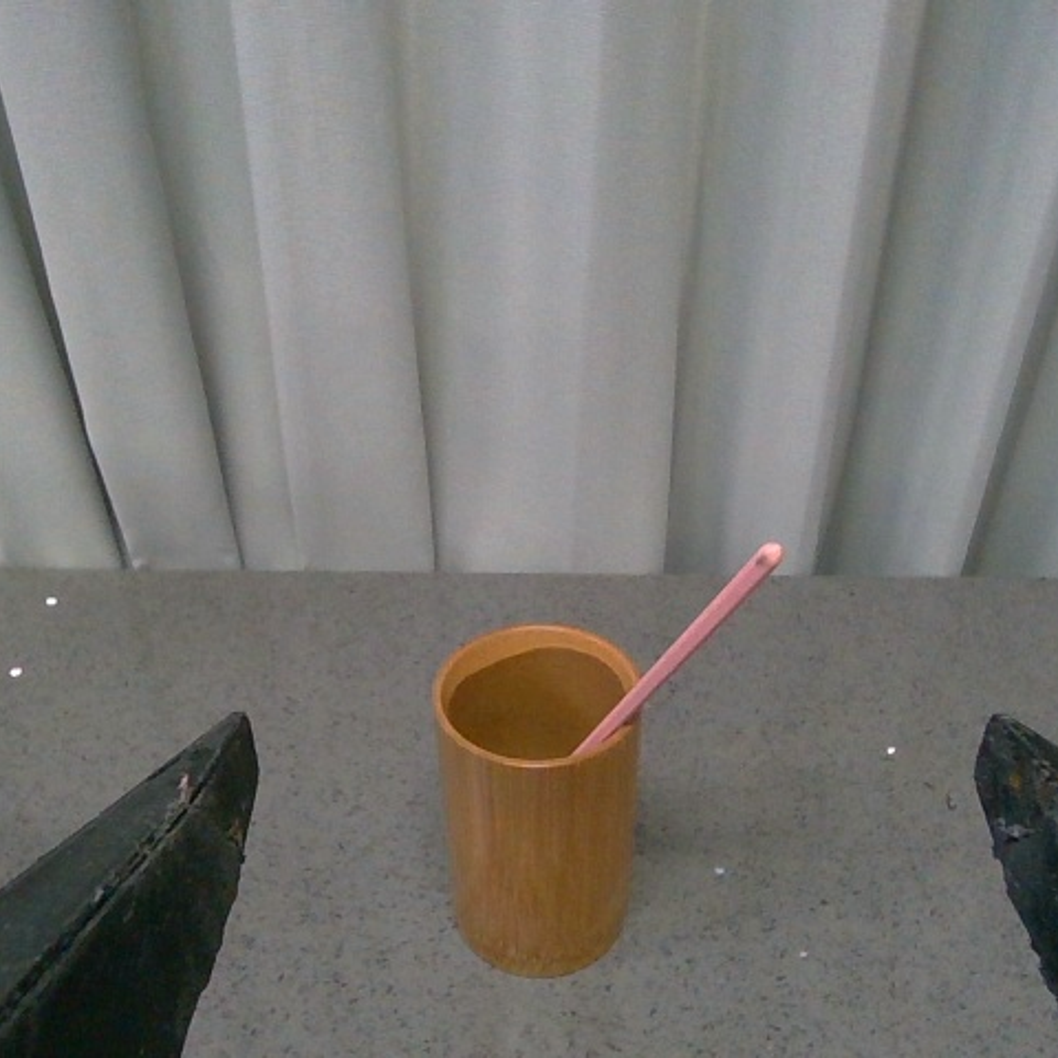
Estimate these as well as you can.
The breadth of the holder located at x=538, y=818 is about 7.5 cm.
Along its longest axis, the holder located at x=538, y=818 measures 14.8 cm.
